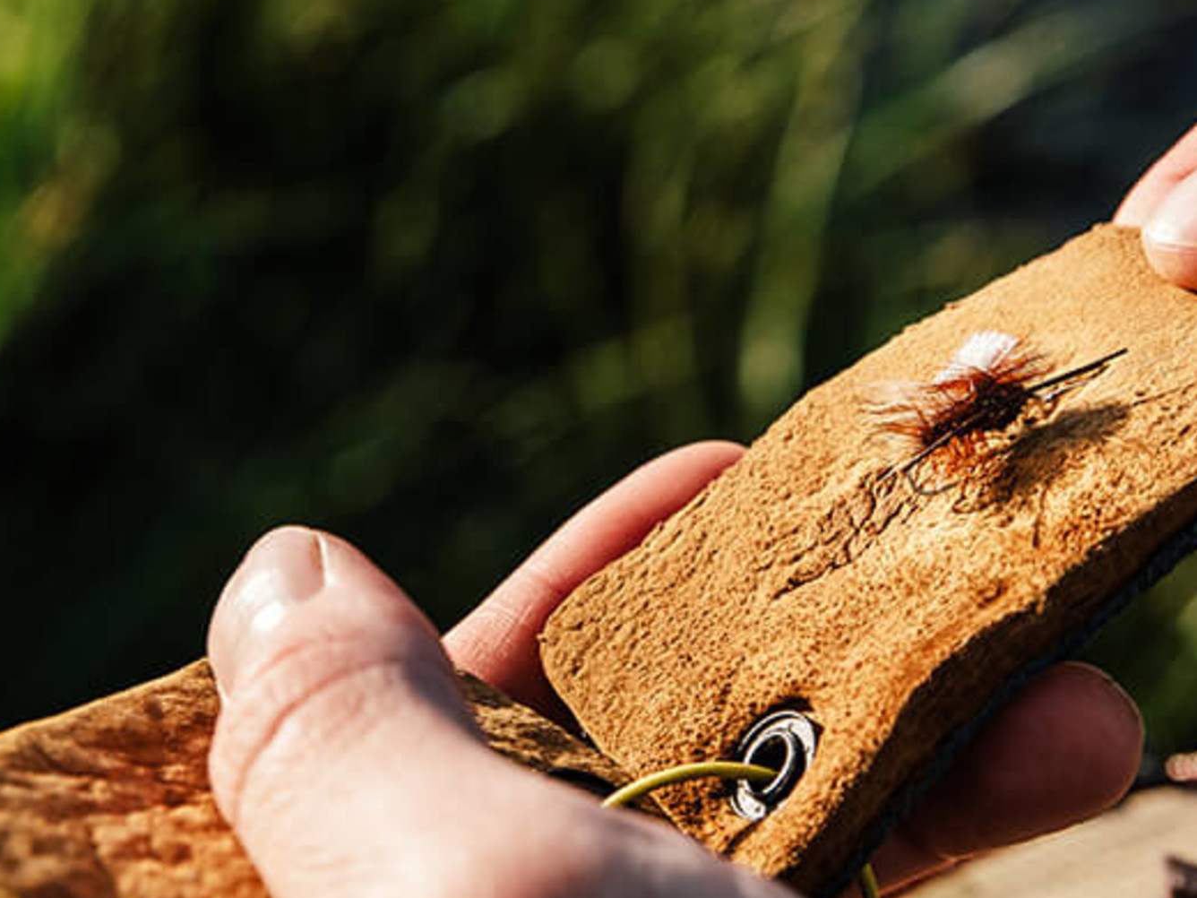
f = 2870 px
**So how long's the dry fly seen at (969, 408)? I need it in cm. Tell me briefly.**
Lengthwise, the dry fly seen at (969, 408) comes in at around 2.5cm.

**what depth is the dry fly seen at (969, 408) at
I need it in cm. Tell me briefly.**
The distance from the camera to the dry fly seen at (969, 408) is 27.8cm.

